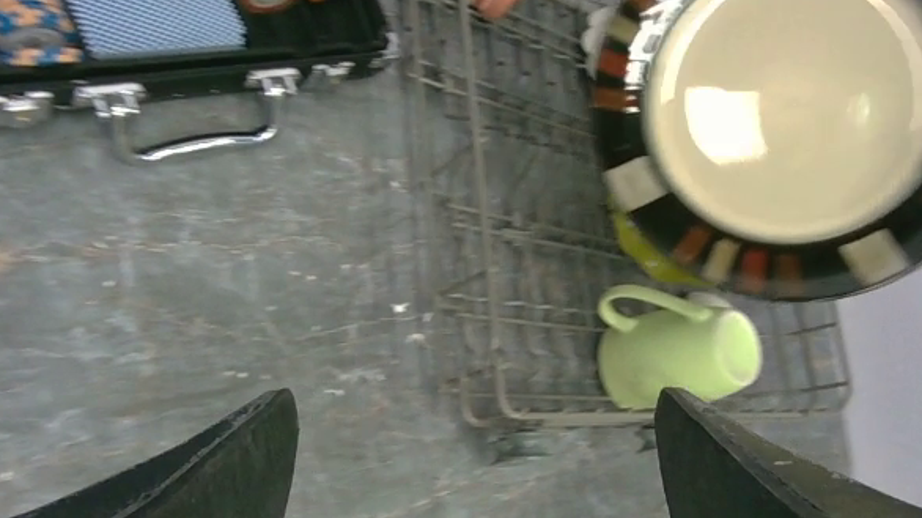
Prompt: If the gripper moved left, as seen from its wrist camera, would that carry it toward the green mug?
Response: no

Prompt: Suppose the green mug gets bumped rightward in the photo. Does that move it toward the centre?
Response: no

